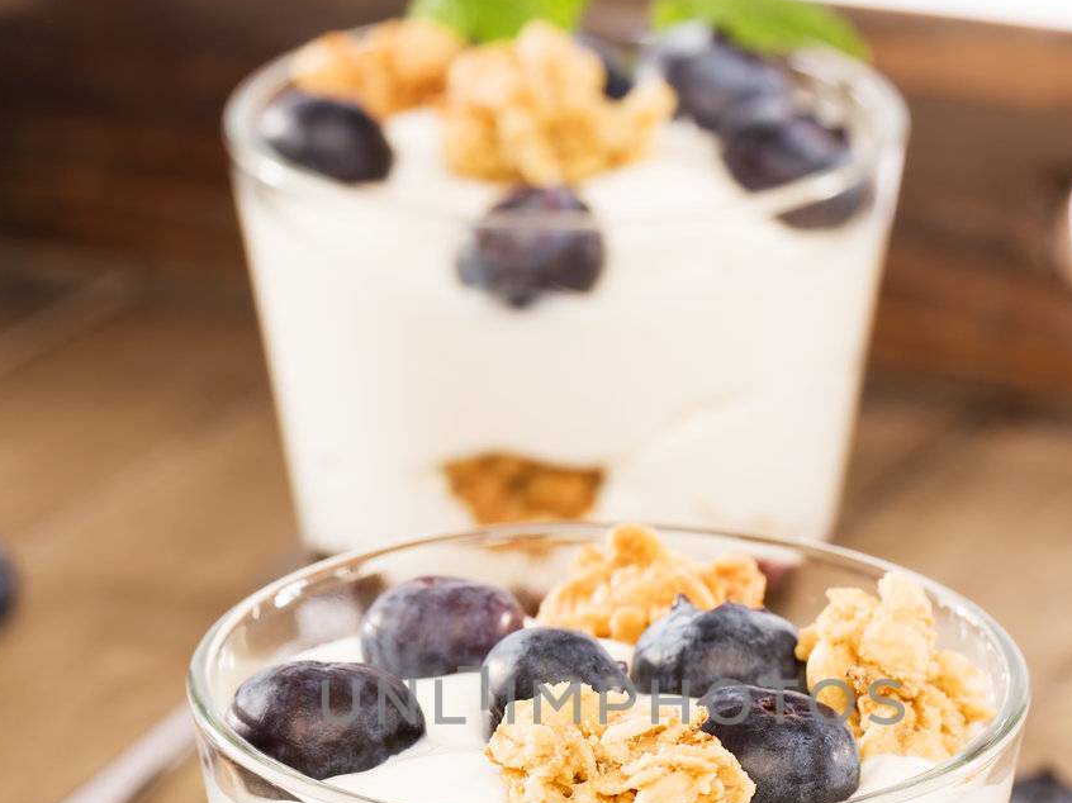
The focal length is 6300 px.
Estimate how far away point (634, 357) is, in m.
0.696
